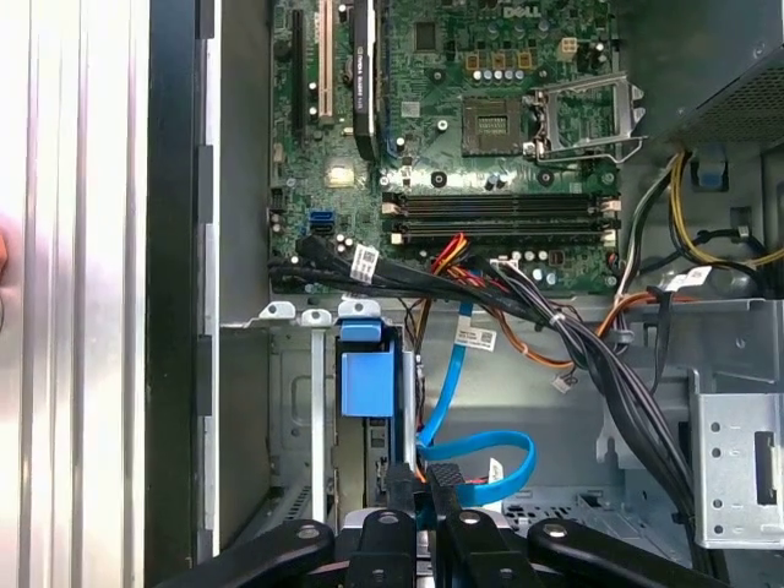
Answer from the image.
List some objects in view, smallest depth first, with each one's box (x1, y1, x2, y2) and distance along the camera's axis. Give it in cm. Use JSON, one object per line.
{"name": "silver metal bracket", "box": [299, 309, 332, 523], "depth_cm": 20.1}
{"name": "silver metal bracket", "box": [338, 299, 381, 318], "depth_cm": 20.2}
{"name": "silver metal bracket", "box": [227, 301, 296, 328], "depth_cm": 20.2}
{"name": "silver metal bracket", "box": [669, 299, 784, 550], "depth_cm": 22.3}
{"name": "black RAM slot", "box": [392, 222, 610, 244], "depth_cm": 31.6}
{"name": "yellow cable", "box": [670, 153, 784, 266], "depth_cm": 31.9}
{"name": "black RAM slot", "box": [399, 229, 599, 249], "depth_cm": 32.7}
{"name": "black RAM slot", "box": [402, 203, 593, 221], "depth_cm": 33.1}
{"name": "black RAM slot", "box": [399, 197, 595, 209], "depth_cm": 33.1}
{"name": "black RAM slot", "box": [385, 192, 597, 205], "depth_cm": 33.5}
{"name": "silver metal bracket", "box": [526, 72, 646, 164], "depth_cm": 33.8}
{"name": "black RAM slot", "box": [290, 10, 307, 145], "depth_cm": 34.4}
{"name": "green motherboard", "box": [270, 0, 619, 295], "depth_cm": 34.7}

